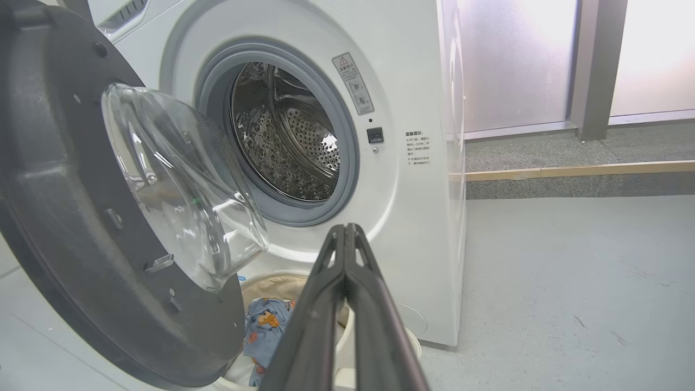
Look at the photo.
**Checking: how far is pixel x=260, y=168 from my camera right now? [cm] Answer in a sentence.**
Pixel x=260, y=168 is at a depth of 64.3 centimeters.

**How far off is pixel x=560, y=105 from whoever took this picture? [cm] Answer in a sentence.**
In this image, the depth of pixel x=560, y=105 is roughly 110.5 centimeters.

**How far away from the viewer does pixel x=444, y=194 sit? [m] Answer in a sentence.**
The camera sees pixel x=444, y=194 at a depth of 0.376 meters.

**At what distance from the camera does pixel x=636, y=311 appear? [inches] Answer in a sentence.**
Pixel x=636, y=311 has a depth from the camera of 21.4 inches.

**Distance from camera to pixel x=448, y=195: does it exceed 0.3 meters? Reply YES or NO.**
YES

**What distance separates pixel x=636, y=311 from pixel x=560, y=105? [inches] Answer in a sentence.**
From pixel x=636, y=311 to pixel x=560, y=105 it is 35.2 inches.

